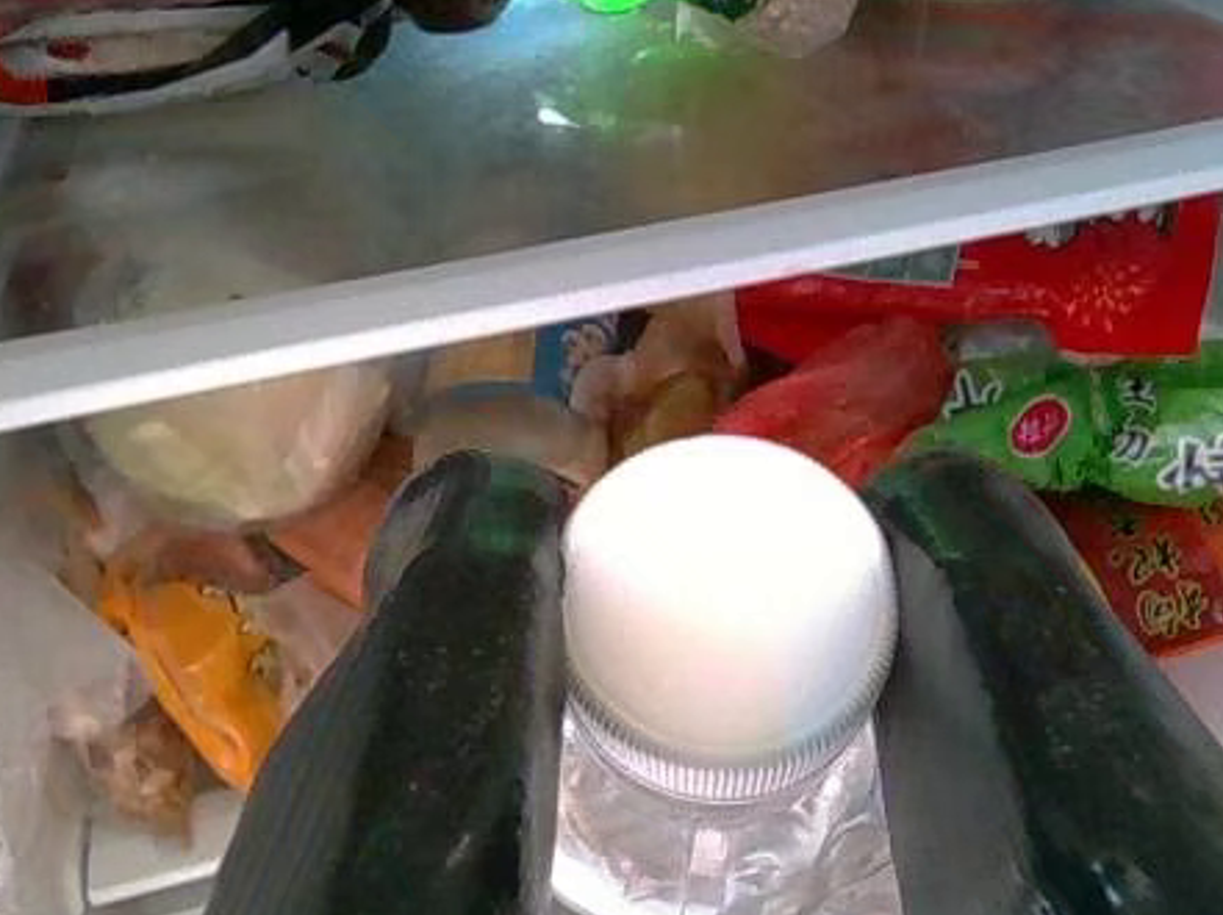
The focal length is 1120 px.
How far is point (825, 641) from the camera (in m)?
0.09
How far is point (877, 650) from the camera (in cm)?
8.6
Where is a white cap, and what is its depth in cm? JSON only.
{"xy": [730, 580], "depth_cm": 8.6}
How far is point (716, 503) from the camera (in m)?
0.09
